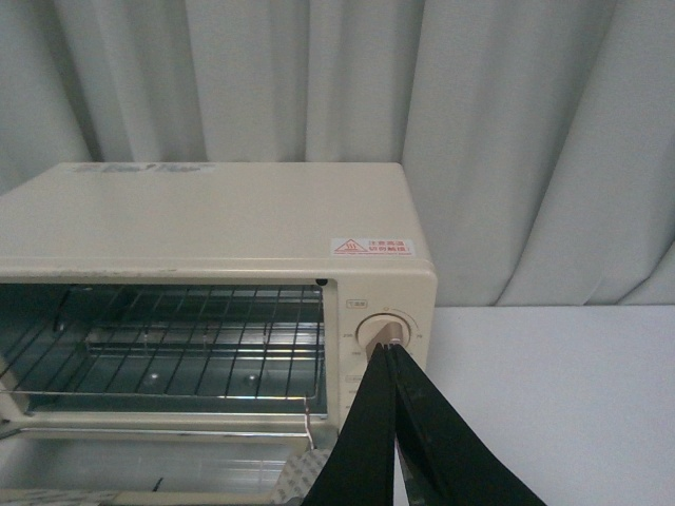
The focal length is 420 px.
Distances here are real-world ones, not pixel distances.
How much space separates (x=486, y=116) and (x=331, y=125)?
14.8 cm

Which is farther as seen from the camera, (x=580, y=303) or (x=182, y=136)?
(x=580, y=303)

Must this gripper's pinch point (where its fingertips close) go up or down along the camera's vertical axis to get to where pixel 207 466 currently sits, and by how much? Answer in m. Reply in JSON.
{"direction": "down", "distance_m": 0.161}

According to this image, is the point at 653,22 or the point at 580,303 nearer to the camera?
the point at 653,22

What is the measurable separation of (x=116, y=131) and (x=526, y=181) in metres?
0.434

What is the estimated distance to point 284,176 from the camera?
0.393m

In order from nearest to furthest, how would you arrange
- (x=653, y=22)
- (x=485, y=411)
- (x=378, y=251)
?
(x=378, y=251)
(x=653, y=22)
(x=485, y=411)

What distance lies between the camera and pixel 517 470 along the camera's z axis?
367 millimetres

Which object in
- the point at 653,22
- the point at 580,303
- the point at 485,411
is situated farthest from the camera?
the point at 580,303

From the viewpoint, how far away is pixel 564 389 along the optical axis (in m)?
0.442

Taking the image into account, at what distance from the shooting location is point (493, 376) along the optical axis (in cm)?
45.6

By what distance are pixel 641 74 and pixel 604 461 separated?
13.38 inches

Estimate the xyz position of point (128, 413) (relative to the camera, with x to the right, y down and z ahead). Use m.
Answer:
(-0.179, 0.133, 0.355)

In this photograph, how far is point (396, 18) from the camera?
0.356 metres

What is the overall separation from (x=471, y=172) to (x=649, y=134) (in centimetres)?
15.7

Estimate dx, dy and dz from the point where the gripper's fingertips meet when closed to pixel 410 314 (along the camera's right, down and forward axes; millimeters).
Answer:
(39, 14, 169)

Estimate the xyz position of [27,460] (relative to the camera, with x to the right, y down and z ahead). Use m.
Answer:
(-0.276, 0.180, 0.370)

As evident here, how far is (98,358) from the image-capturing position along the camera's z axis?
16.78 inches

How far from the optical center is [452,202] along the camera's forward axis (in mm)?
454

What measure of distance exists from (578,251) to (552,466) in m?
0.234

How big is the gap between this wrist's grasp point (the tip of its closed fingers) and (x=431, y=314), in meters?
0.177

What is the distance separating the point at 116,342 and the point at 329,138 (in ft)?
0.994

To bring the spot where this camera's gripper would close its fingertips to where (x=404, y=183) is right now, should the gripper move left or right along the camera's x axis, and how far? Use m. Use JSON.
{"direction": "right", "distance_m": 0.051}

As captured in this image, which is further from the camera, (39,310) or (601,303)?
(601,303)

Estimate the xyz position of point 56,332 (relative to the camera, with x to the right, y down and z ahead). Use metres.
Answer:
(-0.263, 0.070, 0.388)

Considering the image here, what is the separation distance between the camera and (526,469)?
368 millimetres

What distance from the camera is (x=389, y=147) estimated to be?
425 mm
